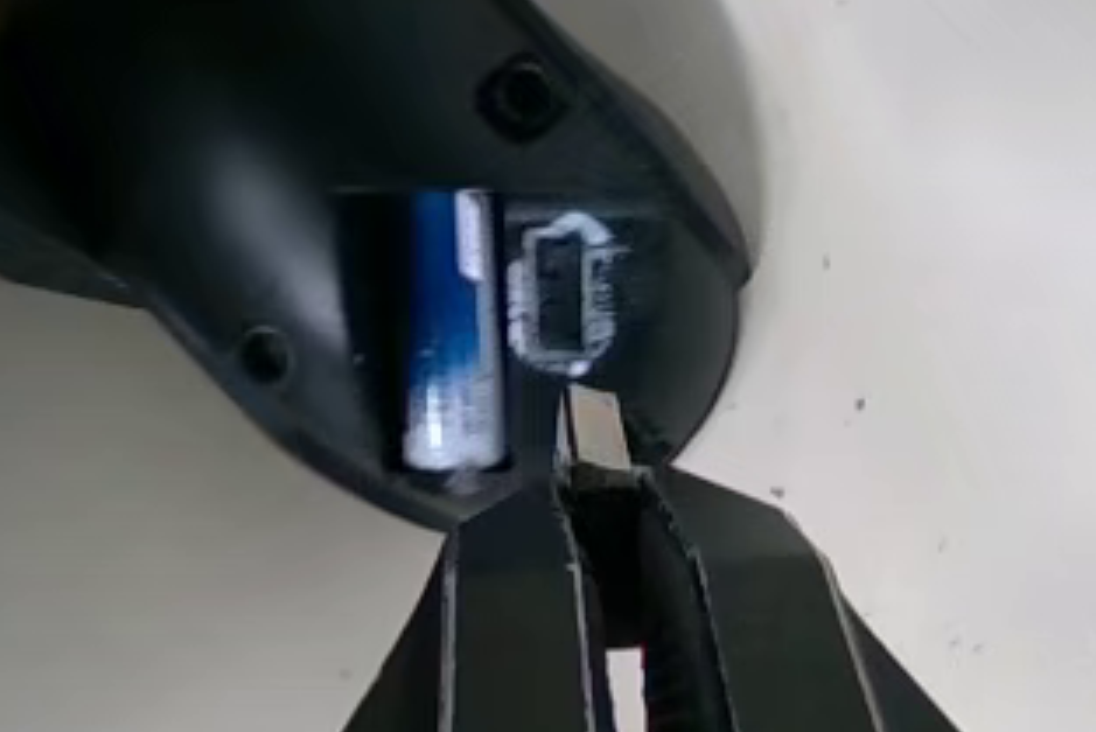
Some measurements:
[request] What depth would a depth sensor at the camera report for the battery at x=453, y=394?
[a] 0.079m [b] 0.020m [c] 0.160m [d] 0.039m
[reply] [c] 0.160m
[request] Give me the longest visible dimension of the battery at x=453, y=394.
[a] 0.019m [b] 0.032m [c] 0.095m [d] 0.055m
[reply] [b] 0.032m
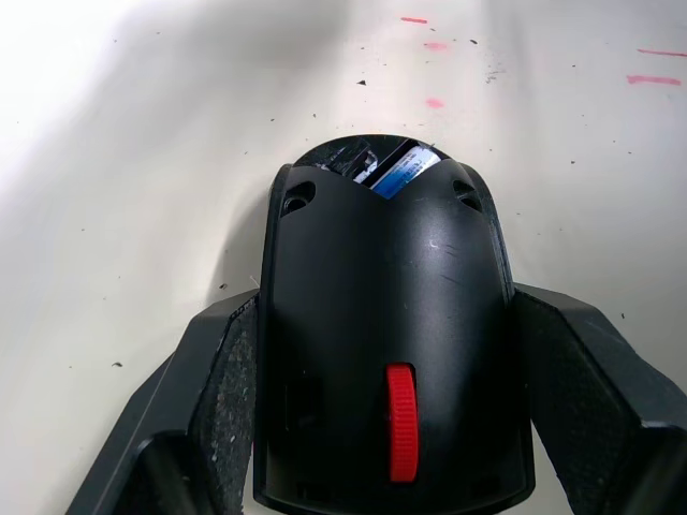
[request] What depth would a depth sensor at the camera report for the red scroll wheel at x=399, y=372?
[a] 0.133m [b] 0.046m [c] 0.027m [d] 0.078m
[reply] [d] 0.078m
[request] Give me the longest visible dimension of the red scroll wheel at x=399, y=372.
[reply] 0.020m
